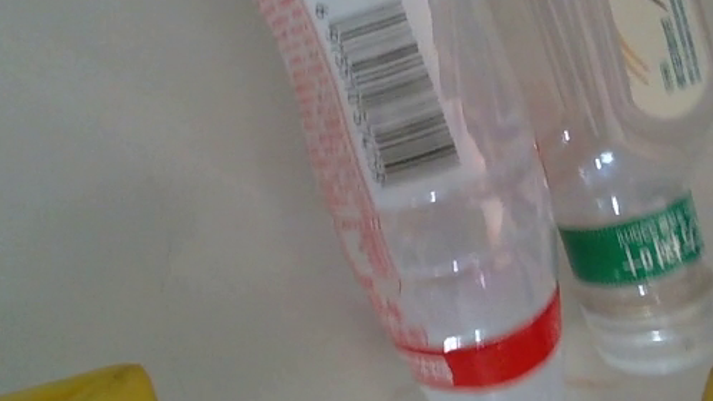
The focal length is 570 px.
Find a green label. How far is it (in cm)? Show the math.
Location: (649, 248)
Opposite edges: (570, 263), (698, 229)
Span in pixels = sqrt((698 - 570)^2 + (263 - 229)^2) = 132 px
Actual span: about 3.7 cm
Distance from the camera = focal length * actual span / span in pixels = 570 * 3.7 / 132 = 16.0 cm
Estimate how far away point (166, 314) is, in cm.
14.1
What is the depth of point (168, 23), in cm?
14.5
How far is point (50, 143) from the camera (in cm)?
13.2
